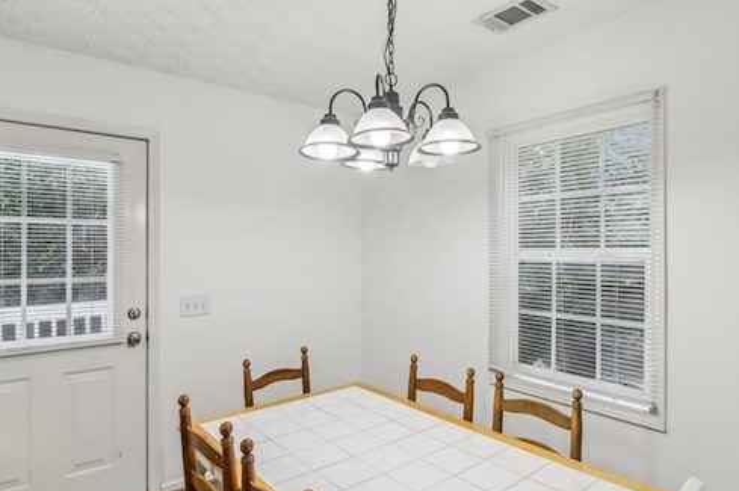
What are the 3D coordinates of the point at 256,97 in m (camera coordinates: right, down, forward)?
(-0.75, -0.99, 3.12)

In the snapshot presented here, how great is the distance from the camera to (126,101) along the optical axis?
2.66m

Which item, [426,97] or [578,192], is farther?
[426,97]

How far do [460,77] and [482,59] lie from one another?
0.89 feet

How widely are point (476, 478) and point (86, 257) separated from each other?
2.28 m

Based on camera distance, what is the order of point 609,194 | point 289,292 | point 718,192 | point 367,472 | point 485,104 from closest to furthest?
point 367,472, point 718,192, point 609,194, point 485,104, point 289,292

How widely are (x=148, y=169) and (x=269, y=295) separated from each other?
1077mm

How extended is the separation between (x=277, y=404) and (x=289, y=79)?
188 centimetres

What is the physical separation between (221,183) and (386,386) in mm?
1805

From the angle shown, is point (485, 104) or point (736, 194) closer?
point (736, 194)

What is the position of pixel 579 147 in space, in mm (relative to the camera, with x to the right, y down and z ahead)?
(1024, -478, 2220)

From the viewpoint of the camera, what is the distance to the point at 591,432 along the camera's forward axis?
2.11 m

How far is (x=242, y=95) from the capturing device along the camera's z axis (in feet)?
10.1

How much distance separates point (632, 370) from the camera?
2.01m

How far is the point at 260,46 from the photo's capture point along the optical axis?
7.83 ft

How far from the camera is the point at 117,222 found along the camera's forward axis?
2.66 metres

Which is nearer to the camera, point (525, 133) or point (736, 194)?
point (736, 194)

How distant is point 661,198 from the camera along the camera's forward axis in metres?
1.90

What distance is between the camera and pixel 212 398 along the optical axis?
2.92 meters

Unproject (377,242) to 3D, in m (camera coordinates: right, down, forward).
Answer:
(0.06, -0.02, 3.46)

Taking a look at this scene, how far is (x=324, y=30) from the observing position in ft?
7.24

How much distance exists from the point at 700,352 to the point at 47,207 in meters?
3.10

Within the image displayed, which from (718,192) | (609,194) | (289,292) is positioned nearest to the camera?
(718,192)
